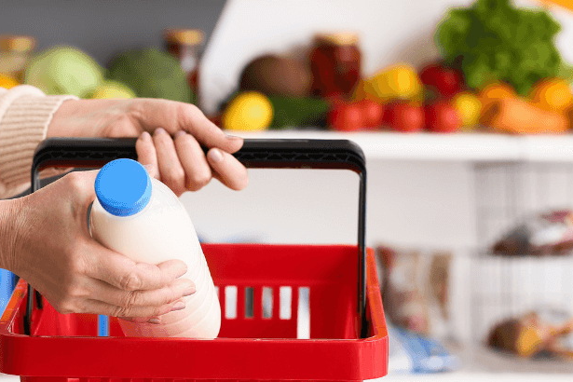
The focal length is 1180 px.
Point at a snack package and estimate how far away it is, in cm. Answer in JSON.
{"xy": [416, 290], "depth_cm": 215.1}
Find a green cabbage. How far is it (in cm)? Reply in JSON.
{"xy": [151, 75], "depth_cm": 200.3}
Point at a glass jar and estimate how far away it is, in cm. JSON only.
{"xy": [186, 51], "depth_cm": 208.2}
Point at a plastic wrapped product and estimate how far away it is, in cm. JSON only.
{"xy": [544, 235], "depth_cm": 205.5}
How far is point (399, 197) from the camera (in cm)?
226.0
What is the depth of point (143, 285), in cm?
113.3
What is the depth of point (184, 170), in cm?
131.8
